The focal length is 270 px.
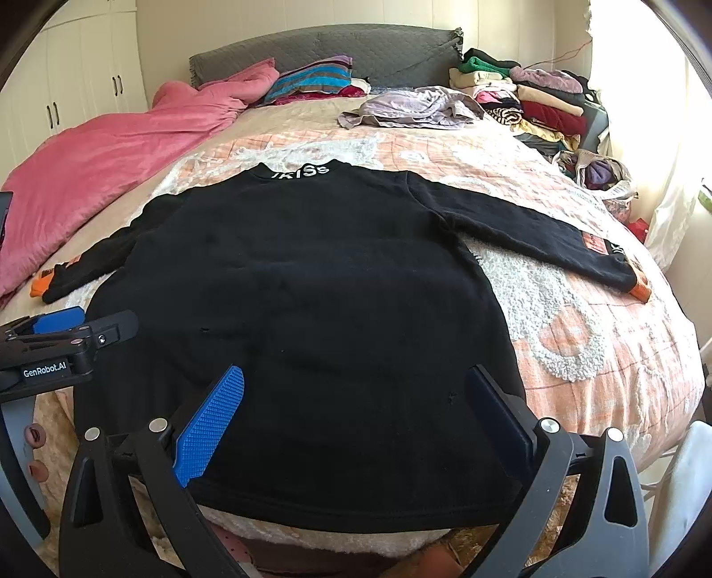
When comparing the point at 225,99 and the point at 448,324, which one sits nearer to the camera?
the point at 448,324

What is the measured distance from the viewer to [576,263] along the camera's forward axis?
0.23m

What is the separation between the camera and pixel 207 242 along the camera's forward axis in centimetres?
28.5

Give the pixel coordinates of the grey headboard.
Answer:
[320, 48]

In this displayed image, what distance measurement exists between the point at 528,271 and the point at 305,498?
27.1 centimetres

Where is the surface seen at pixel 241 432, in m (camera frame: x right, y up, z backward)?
(-0.072, -0.090, -0.148)

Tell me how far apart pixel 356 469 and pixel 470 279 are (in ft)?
0.57

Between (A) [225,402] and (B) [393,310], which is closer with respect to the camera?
(A) [225,402]

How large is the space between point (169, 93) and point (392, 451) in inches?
70.34

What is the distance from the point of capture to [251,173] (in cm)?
39.7

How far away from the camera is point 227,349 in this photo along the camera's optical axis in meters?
0.18

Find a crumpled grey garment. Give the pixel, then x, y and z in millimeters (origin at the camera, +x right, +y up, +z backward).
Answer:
(410,106), at (182, 599, -724)

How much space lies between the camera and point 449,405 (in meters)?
0.16

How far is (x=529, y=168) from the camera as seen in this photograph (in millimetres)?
476

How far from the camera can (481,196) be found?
0.35 meters

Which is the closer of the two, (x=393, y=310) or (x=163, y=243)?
(x=393, y=310)

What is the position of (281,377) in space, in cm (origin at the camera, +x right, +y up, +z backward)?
(-4.9, -5.8, -17.4)

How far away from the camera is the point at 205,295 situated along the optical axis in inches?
8.68

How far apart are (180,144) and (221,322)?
2.987ft
